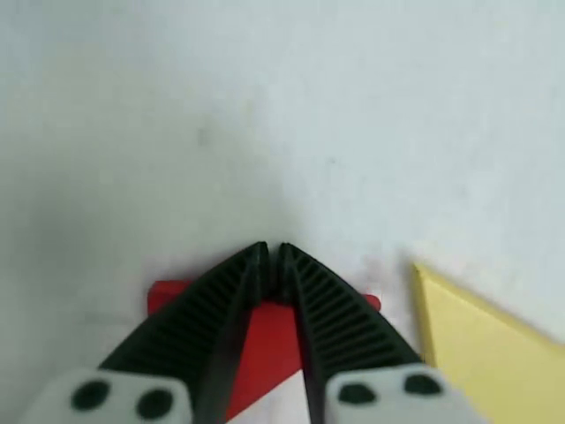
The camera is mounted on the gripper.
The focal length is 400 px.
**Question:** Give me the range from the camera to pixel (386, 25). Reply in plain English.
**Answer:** Pixel (386, 25) is at a depth of 0.12 metres.

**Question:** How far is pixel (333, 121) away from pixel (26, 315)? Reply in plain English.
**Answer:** Pixel (333, 121) and pixel (26, 315) sit about 0.13 metres from each other.

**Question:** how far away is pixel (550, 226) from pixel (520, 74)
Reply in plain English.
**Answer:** A string stretched from pixel (520, 74) to pixel (550, 226) would measure 0.05 metres.

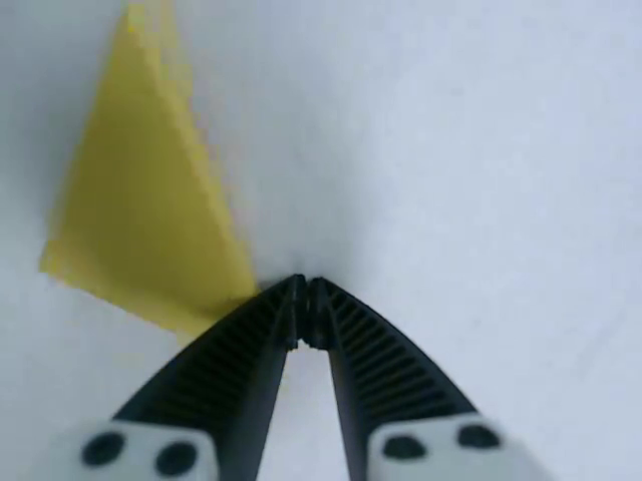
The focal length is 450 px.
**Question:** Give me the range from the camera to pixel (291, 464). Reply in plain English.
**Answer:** Pixel (291, 464) is at a depth of 0.18 metres.

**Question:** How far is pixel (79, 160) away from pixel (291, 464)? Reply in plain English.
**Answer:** Pixel (79, 160) and pixel (291, 464) sit about 0.13 metres from each other.

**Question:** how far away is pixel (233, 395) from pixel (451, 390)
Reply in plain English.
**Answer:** A string stretched from pixel (451, 390) to pixel (233, 395) would measure 0.04 metres.

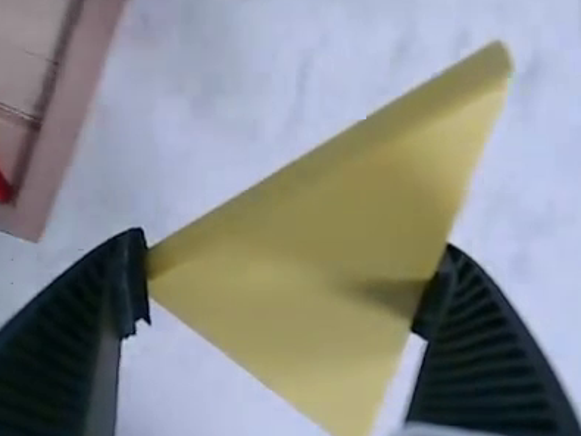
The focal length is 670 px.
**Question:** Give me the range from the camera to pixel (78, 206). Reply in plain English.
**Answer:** Pixel (78, 206) is at a depth of 0.21 metres.

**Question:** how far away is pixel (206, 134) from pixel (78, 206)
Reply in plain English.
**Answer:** A string stretched from pixel (78, 206) to pixel (206, 134) would measure 0.05 metres.

